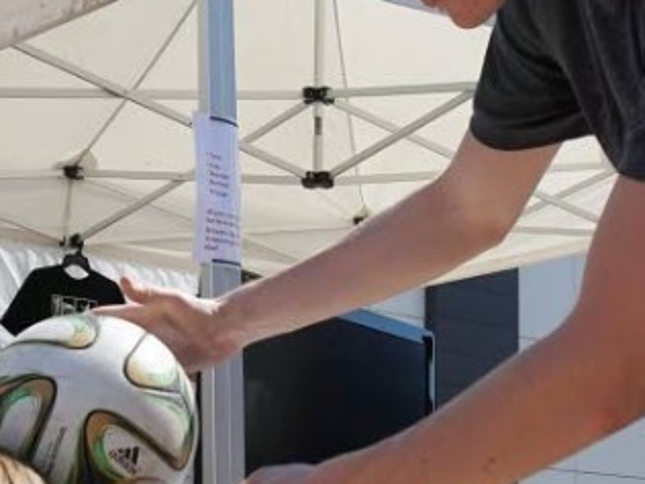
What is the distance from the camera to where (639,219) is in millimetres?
1491

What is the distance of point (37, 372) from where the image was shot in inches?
92.0

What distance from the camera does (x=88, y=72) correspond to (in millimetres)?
7846

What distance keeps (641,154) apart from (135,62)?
677cm

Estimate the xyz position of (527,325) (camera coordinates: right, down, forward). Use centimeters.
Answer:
(213, 87, 1736)

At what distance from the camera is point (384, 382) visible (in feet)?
27.9

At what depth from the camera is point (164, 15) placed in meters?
7.87

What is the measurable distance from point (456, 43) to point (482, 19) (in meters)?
6.14

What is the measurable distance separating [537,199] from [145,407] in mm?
6520

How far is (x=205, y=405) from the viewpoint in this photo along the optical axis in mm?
4698

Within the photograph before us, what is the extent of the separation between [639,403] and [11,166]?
25.0ft

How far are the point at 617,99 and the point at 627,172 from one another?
1.04ft

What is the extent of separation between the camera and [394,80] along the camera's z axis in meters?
8.36

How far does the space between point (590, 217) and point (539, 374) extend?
7340 mm

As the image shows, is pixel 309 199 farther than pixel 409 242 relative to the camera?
Yes

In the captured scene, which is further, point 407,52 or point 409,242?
point 407,52

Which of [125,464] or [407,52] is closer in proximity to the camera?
[125,464]

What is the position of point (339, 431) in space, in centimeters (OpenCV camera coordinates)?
(9, 93, 825)

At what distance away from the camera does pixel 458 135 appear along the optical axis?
28.0 ft

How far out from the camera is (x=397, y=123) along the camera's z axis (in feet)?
28.2

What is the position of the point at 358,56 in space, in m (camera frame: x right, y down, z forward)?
(0.18, -0.90, 8.18)
